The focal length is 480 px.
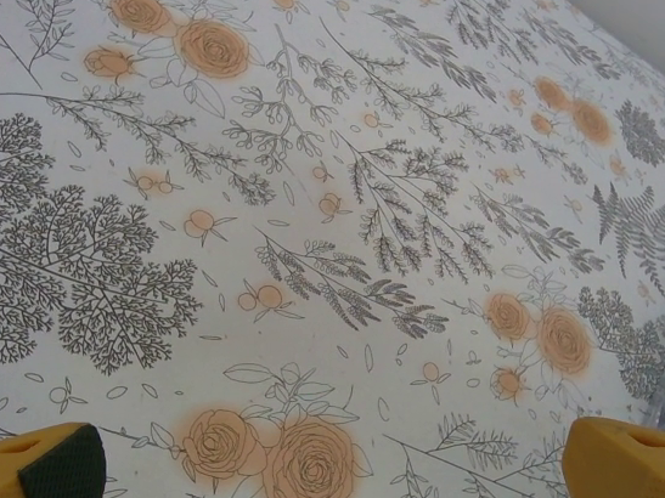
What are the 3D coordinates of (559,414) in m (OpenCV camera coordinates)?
(0.126, 0.092, 0.263)

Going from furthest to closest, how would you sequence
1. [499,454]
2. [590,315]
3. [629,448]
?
[590,315]
[499,454]
[629,448]

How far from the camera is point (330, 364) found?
222mm

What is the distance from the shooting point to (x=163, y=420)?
18.5 cm

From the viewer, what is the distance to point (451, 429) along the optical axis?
0.767 feet

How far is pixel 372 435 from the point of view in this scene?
217 millimetres

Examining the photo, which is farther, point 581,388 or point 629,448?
point 581,388

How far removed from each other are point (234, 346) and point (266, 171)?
3.64 inches

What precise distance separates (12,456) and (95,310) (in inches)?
4.92

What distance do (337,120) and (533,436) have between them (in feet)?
0.67

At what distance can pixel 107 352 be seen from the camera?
0.612 ft

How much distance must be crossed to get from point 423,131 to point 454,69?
0.07m

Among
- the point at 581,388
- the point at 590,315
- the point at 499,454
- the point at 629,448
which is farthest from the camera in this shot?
the point at 590,315

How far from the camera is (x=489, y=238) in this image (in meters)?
0.29

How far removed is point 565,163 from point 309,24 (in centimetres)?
20.5

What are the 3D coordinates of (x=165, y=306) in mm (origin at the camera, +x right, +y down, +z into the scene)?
(-71, 25, 202)

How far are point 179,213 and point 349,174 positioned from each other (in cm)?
9.7

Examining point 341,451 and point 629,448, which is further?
point 341,451

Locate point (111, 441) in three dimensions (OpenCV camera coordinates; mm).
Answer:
(-84, 73, 175)

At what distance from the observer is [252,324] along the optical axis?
0.21 metres

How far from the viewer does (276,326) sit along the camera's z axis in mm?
219

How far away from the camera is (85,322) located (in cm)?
18.8

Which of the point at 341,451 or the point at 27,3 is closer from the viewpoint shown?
the point at 341,451
